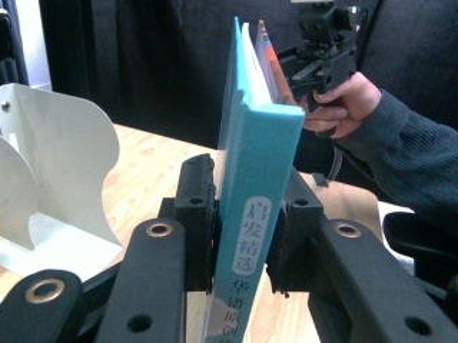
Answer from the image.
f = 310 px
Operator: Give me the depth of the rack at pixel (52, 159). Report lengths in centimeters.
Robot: 34.1 cm
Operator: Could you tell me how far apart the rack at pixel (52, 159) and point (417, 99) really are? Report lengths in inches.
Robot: 45.6 in
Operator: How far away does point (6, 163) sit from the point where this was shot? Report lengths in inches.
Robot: 10.4 in
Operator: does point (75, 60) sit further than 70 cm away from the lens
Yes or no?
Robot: yes
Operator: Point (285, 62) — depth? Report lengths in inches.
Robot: 13.8 in
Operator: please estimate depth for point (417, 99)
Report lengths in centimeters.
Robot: 110.3 cm
